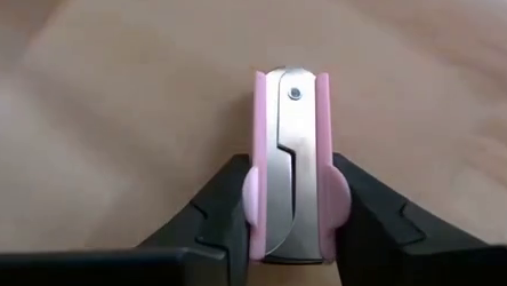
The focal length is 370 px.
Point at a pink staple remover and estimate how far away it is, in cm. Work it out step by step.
Pixel: (296, 185)
Edges: (296, 68), (296, 262)
Size in the image = 262 − 68 = 194 px
True size ≈ 5.0 cm
Depth = focal length × true size ÷ size in the image = 370 × 5.0 ÷ 194 = 9.5 cm
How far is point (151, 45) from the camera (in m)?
0.119
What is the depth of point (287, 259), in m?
0.086
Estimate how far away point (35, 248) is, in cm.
10.5
